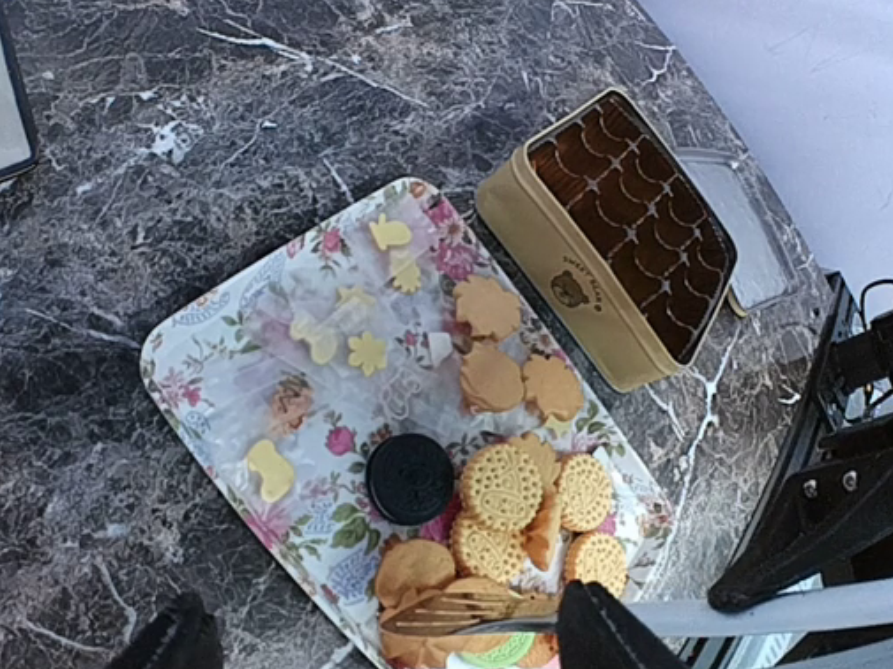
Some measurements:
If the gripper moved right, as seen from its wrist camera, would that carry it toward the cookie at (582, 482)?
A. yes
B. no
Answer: A
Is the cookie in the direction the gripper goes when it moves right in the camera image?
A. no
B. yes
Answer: B
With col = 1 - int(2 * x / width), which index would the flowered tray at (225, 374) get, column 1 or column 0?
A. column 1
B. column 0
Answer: A
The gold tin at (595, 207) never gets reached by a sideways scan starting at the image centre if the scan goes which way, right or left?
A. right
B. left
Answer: B
